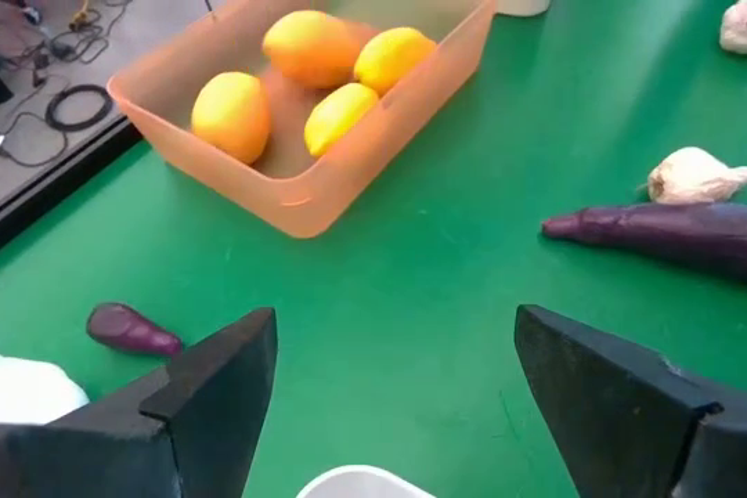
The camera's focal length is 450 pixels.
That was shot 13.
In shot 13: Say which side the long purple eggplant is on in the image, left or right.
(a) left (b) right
(b)

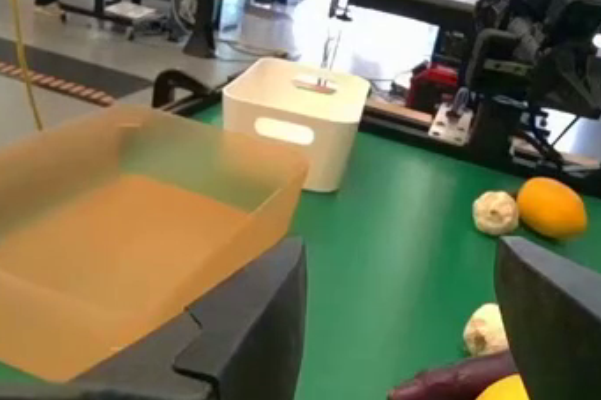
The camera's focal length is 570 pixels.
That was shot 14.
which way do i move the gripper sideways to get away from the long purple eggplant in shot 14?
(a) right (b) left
(b)

